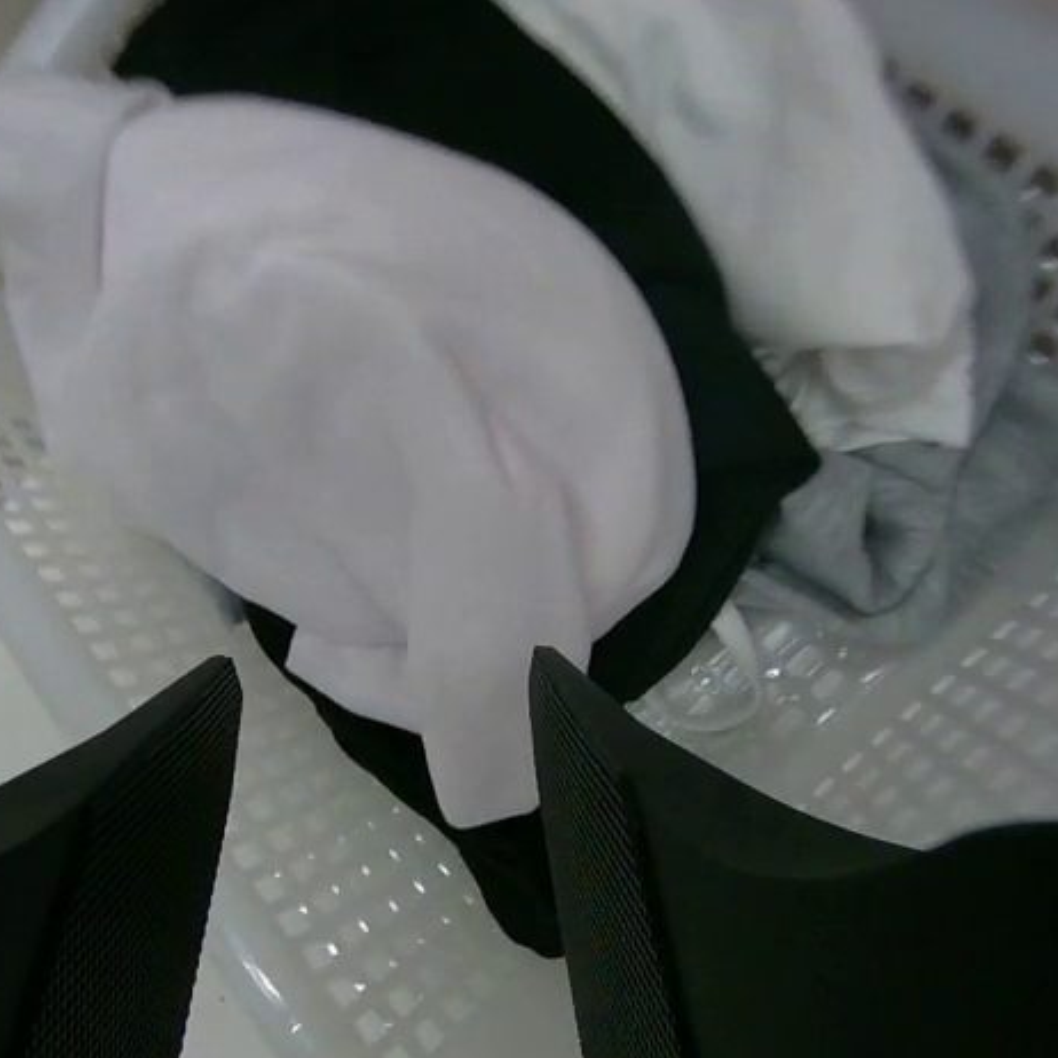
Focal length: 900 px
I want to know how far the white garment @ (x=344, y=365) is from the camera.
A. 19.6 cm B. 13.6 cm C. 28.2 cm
A

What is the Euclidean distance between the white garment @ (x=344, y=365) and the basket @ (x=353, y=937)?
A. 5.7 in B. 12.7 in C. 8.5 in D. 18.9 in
A

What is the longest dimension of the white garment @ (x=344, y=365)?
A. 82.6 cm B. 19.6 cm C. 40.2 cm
B

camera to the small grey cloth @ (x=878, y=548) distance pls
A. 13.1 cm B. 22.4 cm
B

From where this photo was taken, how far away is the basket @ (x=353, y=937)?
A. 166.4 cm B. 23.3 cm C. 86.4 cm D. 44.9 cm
B

